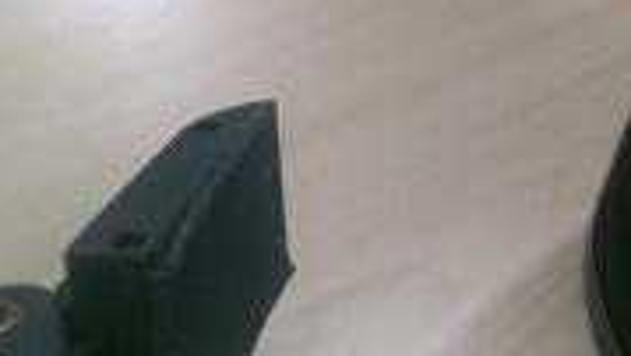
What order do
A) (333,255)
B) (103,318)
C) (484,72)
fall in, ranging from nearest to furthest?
(103,318) < (333,255) < (484,72)

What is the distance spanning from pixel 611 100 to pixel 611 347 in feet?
0.40

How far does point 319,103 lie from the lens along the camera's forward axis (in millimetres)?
310

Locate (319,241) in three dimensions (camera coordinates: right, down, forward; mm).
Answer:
(3, 21, 270)

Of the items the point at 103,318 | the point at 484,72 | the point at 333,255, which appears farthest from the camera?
the point at 484,72

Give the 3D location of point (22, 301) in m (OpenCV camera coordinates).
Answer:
(-0.026, 0.011, 0.076)

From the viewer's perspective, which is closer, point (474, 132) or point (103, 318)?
point (103, 318)

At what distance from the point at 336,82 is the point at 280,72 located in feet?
0.08

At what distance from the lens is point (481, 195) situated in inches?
11.27

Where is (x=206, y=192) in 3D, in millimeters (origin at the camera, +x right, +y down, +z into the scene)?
(-11, 1, 85)

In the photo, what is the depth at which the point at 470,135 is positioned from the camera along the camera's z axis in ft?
1.00

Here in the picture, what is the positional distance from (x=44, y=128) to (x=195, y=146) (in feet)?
0.70

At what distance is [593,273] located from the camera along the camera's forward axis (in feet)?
0.88

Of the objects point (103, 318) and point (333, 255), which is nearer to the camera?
point (103, 318)

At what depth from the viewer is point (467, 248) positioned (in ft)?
0.89

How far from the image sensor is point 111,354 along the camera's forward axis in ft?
0.25

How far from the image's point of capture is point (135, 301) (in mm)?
73

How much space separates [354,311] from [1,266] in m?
0.11

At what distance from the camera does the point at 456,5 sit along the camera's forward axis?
0.36 m

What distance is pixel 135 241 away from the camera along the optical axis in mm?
76

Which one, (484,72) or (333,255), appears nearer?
(333,255)

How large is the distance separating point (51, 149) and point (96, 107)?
2.4cm

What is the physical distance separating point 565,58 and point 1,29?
0.780 feet
